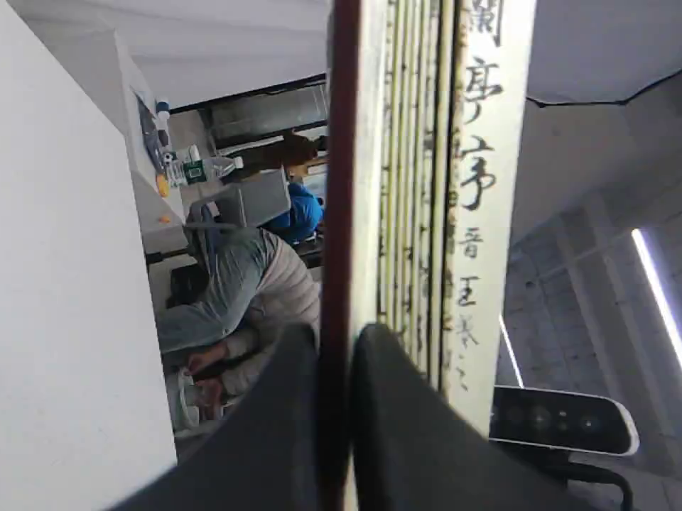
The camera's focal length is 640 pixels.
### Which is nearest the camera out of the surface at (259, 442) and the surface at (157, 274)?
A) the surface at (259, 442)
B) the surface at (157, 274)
A

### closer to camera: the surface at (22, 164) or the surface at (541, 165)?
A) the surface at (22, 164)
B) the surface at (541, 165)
A

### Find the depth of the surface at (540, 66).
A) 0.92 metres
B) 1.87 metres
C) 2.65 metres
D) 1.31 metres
B

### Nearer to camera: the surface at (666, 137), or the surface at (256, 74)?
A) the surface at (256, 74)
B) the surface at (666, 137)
A

